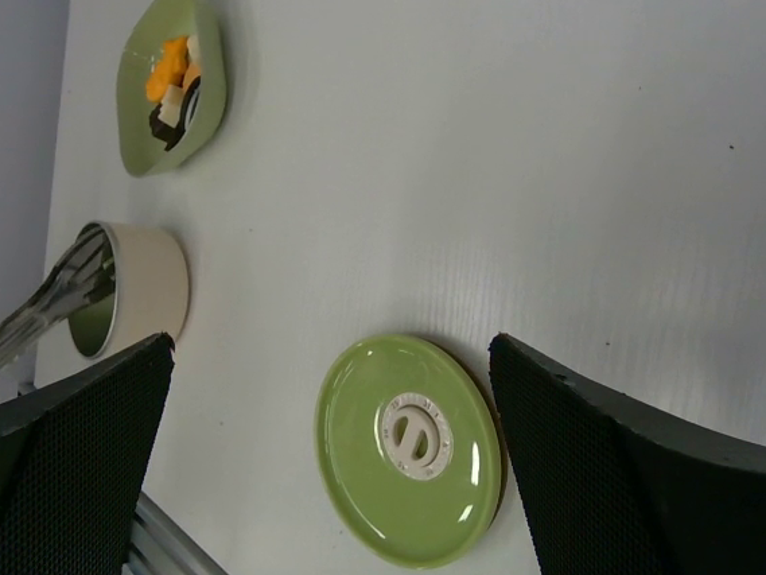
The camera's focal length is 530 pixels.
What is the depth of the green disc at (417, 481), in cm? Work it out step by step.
Real span ≈ 11.3 cm
Endpoints: (370, 338), (445, 563)
Span in pixels = √((445 − 370)² + (563 − 338)²) = 237 px
Depth = focal length × real span / span in pixels = 530 × 11.3 / 237 = 25.3 cm
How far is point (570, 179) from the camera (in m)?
0.225
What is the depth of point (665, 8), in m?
0.202
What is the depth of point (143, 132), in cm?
47.4
